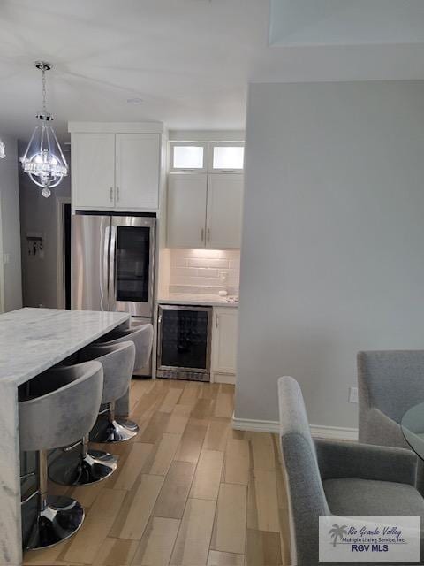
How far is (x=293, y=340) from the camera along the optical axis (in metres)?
2.78

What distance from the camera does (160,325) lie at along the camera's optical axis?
3838 millimetres

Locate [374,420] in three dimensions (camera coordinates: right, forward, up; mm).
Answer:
(822, 1811, -696)

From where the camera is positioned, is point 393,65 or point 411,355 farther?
point 393,65

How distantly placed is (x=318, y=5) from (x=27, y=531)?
10.8ft

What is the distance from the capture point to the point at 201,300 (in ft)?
12.6

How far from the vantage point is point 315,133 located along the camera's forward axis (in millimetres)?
2633

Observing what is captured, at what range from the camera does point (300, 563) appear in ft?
3.67

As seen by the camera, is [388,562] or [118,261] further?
[118,261]

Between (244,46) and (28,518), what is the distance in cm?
292

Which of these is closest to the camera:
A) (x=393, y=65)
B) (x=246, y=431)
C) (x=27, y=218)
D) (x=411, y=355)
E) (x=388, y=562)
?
(x=388, y=562)

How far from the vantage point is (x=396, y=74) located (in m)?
2.46

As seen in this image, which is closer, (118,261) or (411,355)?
(411,355)

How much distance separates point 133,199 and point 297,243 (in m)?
1.89

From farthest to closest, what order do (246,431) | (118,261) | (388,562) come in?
(118,261), (246,431), (388,562)

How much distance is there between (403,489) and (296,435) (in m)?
0.75

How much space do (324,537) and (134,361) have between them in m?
1.65

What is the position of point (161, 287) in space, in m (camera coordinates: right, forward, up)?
(-0.56, 3.96, -0.05)

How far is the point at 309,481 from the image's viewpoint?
41.9 inches

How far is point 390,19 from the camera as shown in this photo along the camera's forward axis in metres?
2.10

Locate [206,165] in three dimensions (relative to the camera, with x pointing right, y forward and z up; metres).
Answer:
(-0.06, 3.90, 1.28)

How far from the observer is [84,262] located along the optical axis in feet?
12.3

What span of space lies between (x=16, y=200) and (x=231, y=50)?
347 cm
